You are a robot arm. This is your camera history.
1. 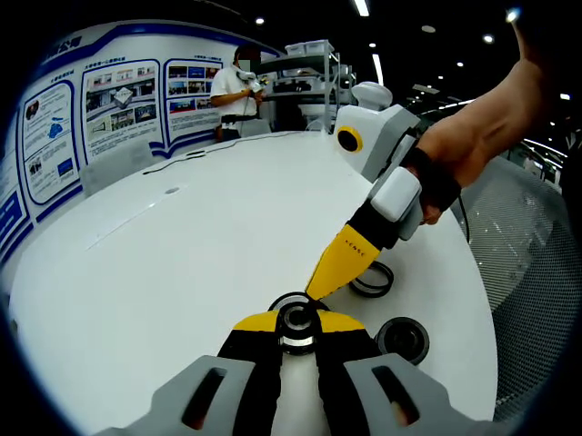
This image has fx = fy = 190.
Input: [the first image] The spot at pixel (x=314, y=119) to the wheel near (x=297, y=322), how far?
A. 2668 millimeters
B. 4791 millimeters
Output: A.
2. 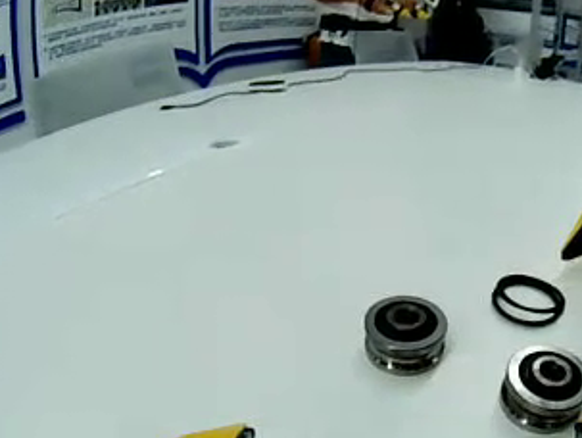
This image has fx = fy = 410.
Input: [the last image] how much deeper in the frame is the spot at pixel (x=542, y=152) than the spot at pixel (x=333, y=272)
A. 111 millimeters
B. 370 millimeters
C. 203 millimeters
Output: C.
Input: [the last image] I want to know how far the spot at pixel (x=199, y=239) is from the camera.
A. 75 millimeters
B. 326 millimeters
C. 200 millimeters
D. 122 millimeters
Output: B.
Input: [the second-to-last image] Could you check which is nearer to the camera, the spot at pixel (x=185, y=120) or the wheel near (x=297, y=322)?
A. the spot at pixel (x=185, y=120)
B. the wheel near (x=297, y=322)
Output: B.
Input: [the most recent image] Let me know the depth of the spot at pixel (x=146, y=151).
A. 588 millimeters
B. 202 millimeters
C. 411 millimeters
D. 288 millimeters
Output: A.
